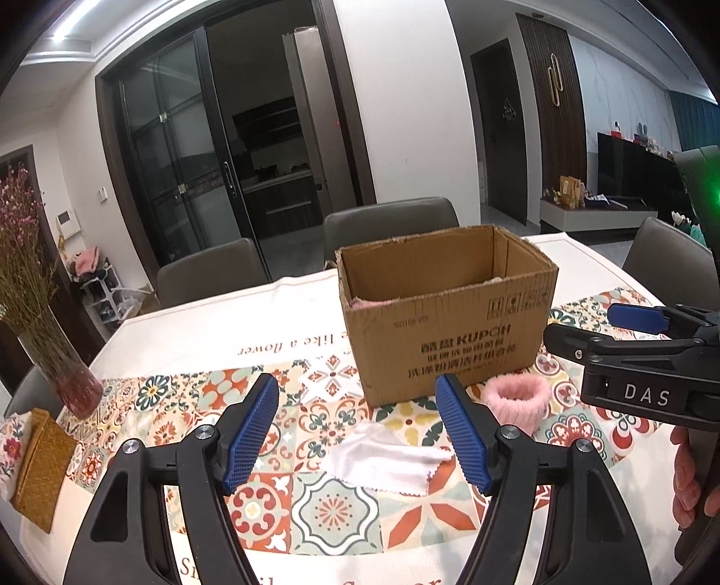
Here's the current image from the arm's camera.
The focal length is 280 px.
**i need the depth for the spot at x=432, y=155
(in centimeters) Return JSON.**
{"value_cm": 123.6}

**i need the depth for the spot at x=530, y=238
(in centimeters) Return JSON.**
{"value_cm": 62.5}

**i need the depth for the spot at x=267, y=195
(in centimeters) Return JSON.**
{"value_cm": 309.5}

**i need the depth for the spot at x=202, y=321
(in centimeters) Return JSON.**
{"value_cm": 59.2}

**i need the depth for the spot at x=290, y=382
(in centimeters) Return JSON.**
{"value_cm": 38.6}

**i need the depth for the spot at x=230, y=156
(in centimeters) Return JSON.**
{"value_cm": 125.2}

**distance from camera to the spot at x=176, y=412, in centimeters? Return JSON.**
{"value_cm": 36.1}

